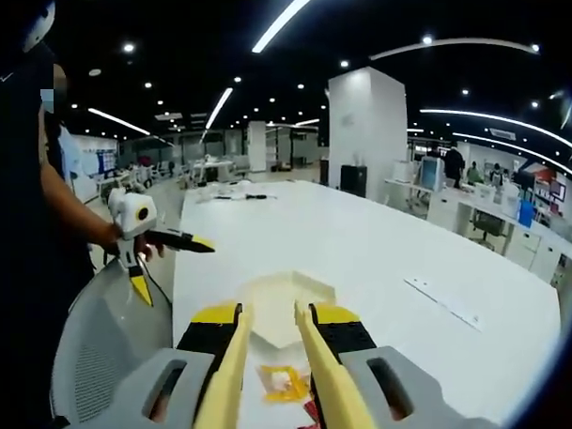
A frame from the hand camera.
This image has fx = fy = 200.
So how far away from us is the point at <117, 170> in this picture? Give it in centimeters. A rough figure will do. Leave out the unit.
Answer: 432
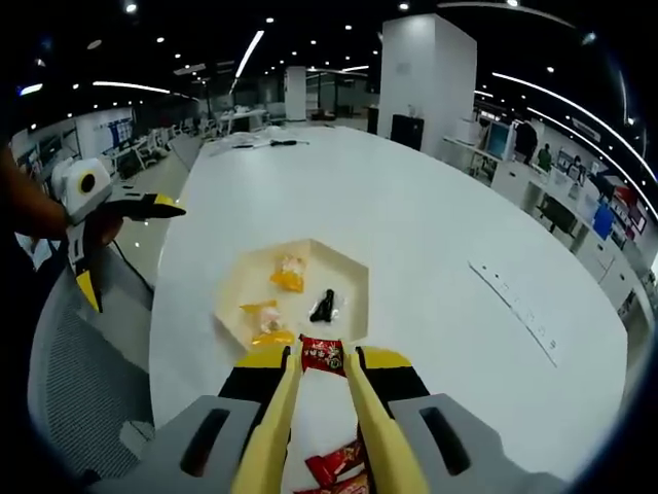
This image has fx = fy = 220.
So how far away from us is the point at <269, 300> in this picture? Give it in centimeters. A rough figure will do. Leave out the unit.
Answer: 30
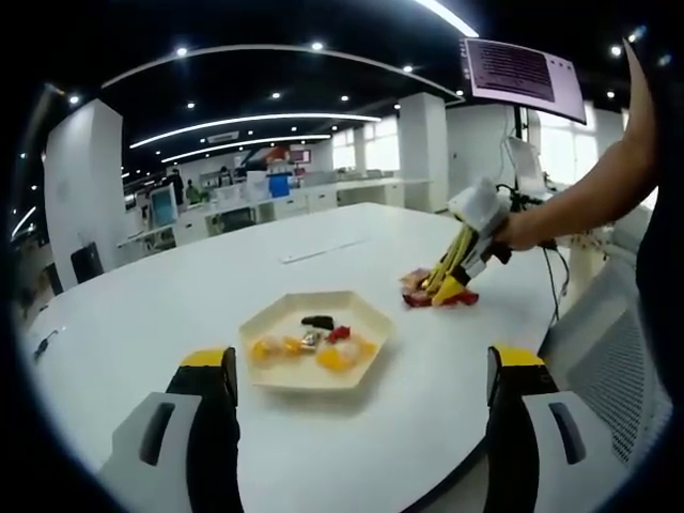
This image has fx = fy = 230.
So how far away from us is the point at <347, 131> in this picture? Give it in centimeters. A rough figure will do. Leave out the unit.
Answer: 612
